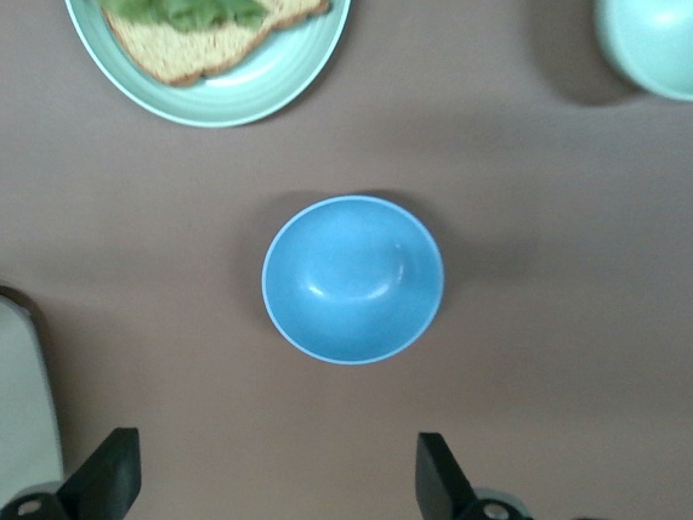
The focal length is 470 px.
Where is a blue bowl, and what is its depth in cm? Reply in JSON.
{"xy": [351, 273], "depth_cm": 39.3}
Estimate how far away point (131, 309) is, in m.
0.431
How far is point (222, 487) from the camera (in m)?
0.499
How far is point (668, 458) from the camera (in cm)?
45.1
